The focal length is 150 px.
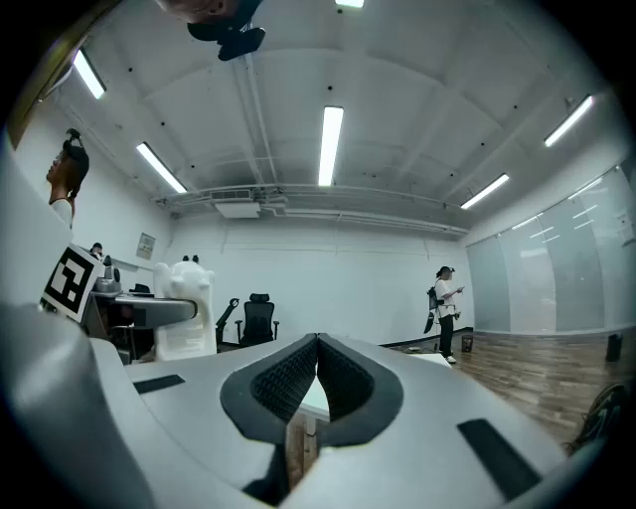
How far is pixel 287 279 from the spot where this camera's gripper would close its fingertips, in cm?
302.6

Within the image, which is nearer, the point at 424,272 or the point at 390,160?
the point at 390,160

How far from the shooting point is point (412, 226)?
3.181 metres

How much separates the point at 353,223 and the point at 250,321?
303.1 cm

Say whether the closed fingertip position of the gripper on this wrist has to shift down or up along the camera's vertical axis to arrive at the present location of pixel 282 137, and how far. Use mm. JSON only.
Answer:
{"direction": "up", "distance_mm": 2114}

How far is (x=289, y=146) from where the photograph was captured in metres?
2.288

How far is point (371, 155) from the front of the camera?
2.601 metres

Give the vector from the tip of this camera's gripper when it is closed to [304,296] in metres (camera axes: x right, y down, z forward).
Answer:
(-0.269, 0.716, 2.869)

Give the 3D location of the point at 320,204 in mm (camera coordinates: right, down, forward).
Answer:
(52, -1242, 3292)

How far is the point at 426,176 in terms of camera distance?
2.888 m

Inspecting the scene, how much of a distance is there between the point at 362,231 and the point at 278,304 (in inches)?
99.16

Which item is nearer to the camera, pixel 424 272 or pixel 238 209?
pixel 238 209

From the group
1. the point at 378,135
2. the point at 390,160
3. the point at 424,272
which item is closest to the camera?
the point at 378,135

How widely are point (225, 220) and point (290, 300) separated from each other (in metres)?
2.559

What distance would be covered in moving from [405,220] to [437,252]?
5.285 ft

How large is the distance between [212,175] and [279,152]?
1.590 m

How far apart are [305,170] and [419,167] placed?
2.574m

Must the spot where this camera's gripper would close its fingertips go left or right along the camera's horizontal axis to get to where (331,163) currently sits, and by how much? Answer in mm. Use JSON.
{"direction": "right", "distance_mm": 181}

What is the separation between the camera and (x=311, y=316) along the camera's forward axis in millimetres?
2880

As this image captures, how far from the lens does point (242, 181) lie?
288.8 centimetres

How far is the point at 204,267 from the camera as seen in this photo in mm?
2961

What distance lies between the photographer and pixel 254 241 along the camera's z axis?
322.4 centimetres

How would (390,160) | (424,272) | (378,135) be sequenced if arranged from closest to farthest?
(378,135)
(390,160)
(424,272)

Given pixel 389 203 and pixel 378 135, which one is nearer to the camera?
pixel 378 135

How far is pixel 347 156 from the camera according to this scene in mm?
2667

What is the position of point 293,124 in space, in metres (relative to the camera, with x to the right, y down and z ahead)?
(-0.388, -2.125, 1.889)

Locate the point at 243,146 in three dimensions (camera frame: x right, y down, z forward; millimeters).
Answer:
(-1170, -1771, 1894)
